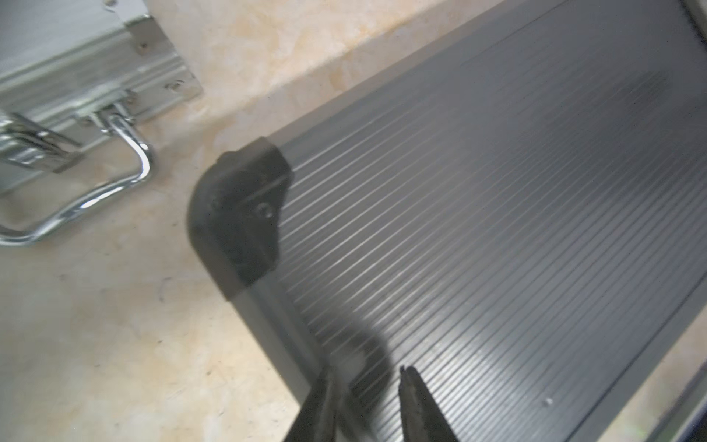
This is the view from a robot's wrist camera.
1. Camera distance of the spot at (234, 253)?
1) 9.3cm 2) 6.1cm 3) 14.2cm
1)
2. How far is the spot at (113, 18) to the spot at (64, 376)?
1) 19.9cm 2) 13.6cm
1)
3. The spot at (248, 422) closer than the spot at (442, 196)?
1) No 2) Yes
1)
4. Measure the spot at (248, 422) to the spot at (84, 349), straight line.
1) 6.9cm 2) 4.2cm 3) 11.4cm
3)
